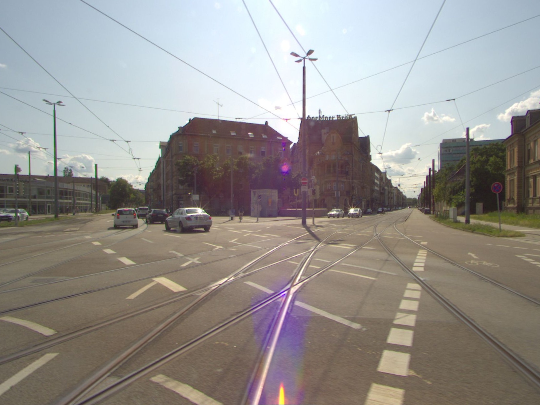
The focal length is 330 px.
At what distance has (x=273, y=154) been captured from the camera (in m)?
73.3

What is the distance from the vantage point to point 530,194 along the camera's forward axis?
42016 mm

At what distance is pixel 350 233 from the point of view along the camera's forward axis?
19101 millimetres

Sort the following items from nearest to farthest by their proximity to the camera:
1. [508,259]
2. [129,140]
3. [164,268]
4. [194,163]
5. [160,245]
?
[164,268]
[508,259]
[160,245]
[129,140]
[194,163]

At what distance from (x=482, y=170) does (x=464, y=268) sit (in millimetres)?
59330

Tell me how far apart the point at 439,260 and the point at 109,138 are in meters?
19.4

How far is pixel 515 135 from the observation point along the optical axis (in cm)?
4375

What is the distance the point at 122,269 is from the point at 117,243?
652cm

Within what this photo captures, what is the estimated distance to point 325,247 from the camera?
12.2m

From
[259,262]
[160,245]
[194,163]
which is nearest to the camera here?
[259,262]

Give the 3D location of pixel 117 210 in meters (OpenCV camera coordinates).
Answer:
(-11.23, 0.57, 24.79)

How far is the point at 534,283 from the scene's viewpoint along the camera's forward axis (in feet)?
21.1

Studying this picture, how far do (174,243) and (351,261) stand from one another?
737cm

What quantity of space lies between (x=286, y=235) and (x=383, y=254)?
8080mm

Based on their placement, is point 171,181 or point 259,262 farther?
point 171,181

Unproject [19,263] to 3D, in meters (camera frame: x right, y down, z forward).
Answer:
(-6.75, 1.57, 9.12)

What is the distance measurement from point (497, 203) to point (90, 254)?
64876 mm

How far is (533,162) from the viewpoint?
39.4 metres

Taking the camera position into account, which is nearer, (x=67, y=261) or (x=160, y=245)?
(x=67, y=261)

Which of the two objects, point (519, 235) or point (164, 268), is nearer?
point (164, 268)

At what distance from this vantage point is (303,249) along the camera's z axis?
11.9 meters

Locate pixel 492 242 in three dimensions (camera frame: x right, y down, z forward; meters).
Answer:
(10.28, 1.76, 14.97)

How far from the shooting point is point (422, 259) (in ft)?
30.2
